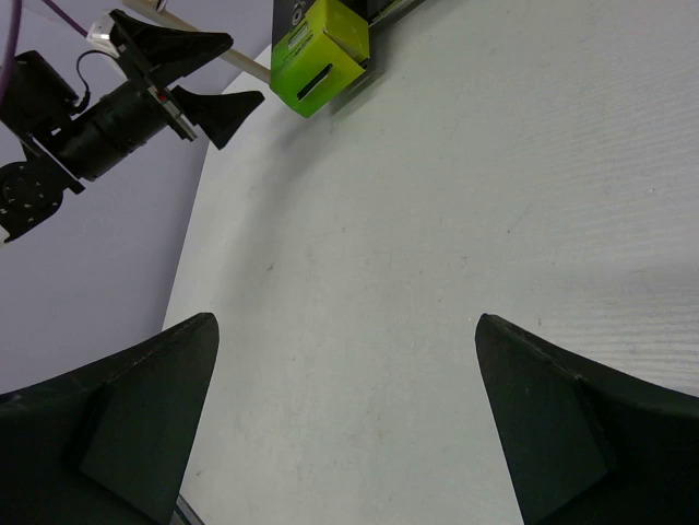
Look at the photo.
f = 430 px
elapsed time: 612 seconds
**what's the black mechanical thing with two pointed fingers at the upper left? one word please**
gripper

**Is the spot seen at (317, 56) less than 200 mm out from the lens? Write 1 for yes and 0 for no.**
0

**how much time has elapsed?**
612 seconds

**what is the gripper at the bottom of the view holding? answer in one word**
nothing

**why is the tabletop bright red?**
it isn't red, the tabletop is a pale whitish grey.

